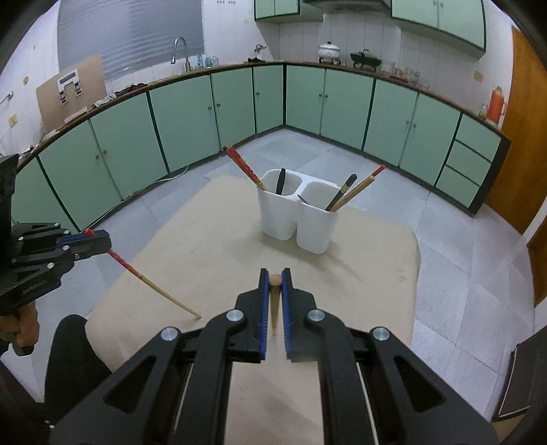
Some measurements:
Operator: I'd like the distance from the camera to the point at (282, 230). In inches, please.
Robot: 17 in
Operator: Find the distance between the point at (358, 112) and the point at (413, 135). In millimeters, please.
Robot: 522 mm
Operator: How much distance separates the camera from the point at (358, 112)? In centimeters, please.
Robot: 155 cm
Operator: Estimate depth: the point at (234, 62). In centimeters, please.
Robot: 181 cm
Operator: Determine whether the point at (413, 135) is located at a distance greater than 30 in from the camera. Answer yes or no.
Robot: Yes
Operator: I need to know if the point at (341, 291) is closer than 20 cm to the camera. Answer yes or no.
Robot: No
